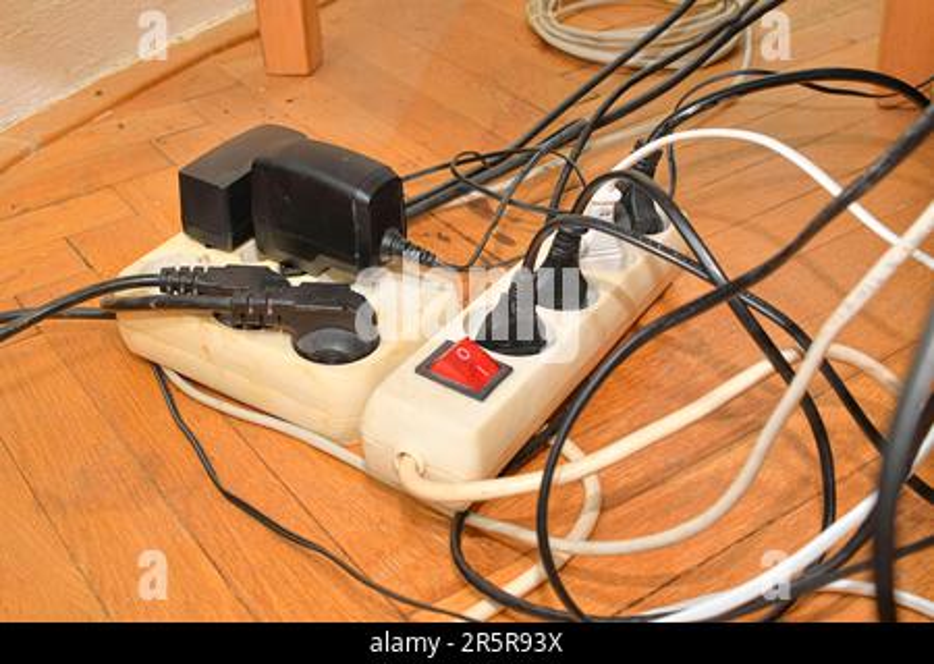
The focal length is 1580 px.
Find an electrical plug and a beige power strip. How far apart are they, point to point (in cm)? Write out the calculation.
Electrical plug: at (515, 320), depth ≈ 73.5 cm
Beige power strip: at (277, 355), depth ≈ 74.8 cm
Offset across the image ≈ 11.4 cm
Depth offset = 74.8 - 73.5 = 1.3 cm
Total distance = sqrt(offset across the image^2 + depth offset^2) = sqrt(11.4^2 + 1.3^2) = 11.5 cm
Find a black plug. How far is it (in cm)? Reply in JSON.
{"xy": [312, 320], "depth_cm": 74.6}
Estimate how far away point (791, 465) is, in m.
0.739
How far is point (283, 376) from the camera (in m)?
0.749
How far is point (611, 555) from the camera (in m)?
0.681
